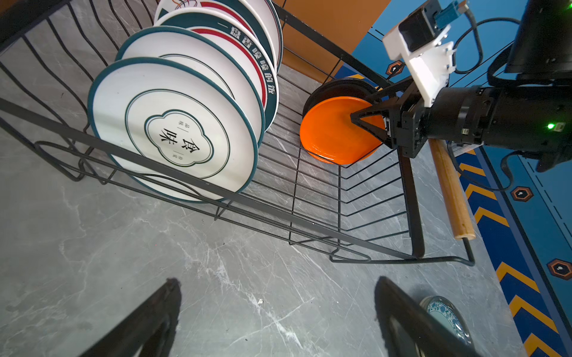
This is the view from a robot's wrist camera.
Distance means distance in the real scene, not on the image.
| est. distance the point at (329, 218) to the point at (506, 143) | 25.6 centimeters. |
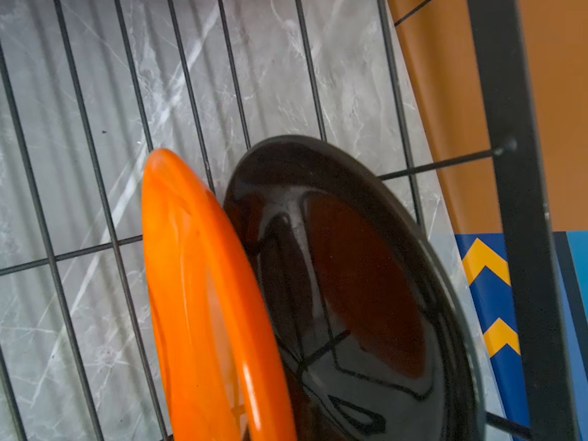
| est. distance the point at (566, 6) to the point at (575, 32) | 1.6 centimeters. |
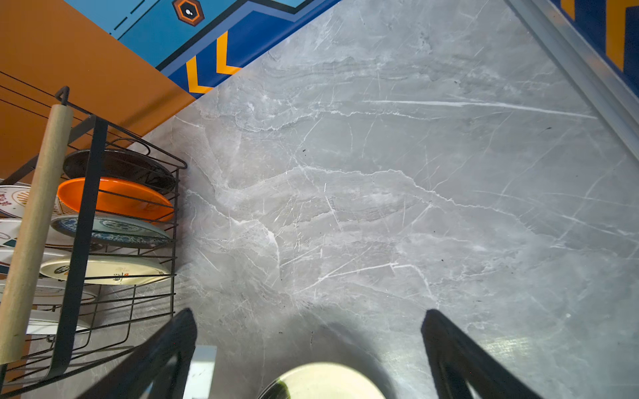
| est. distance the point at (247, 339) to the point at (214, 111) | 39.2 centimeters. |
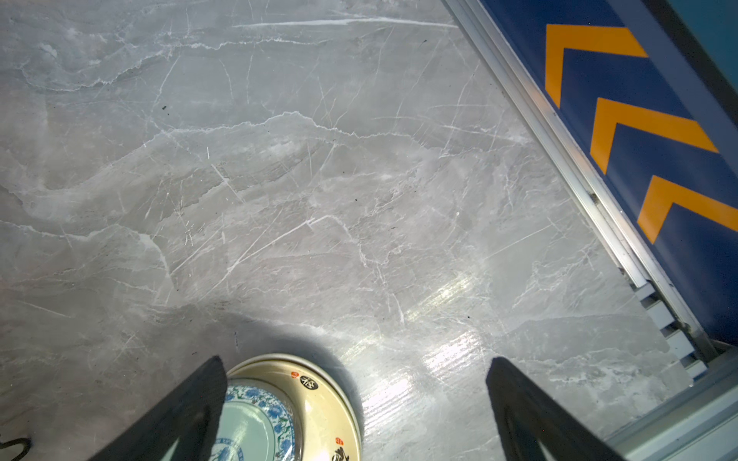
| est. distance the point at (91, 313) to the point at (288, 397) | 22.6 centimeters. |
